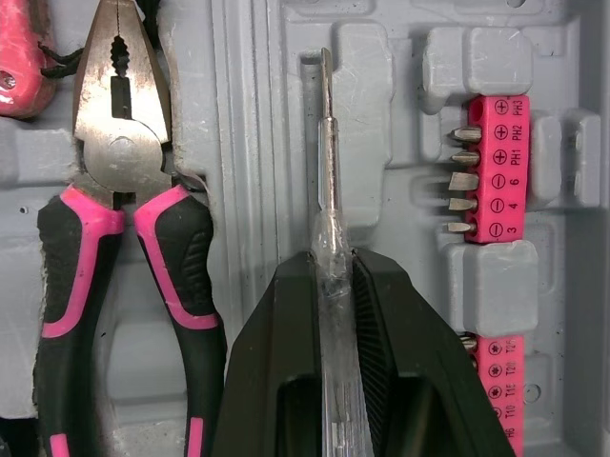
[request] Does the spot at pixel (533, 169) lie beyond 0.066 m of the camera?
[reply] yes
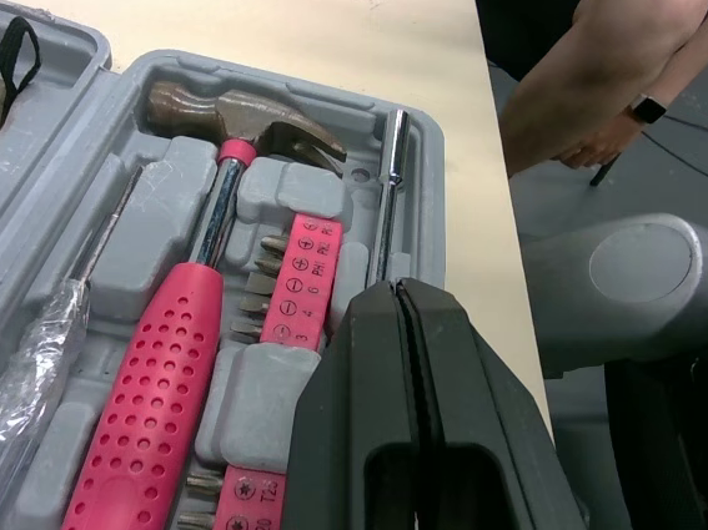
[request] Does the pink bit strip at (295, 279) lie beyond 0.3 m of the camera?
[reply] no
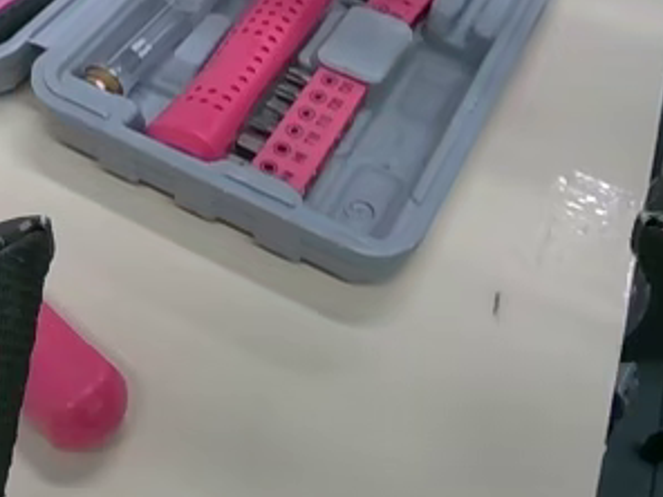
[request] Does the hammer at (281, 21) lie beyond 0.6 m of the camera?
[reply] no
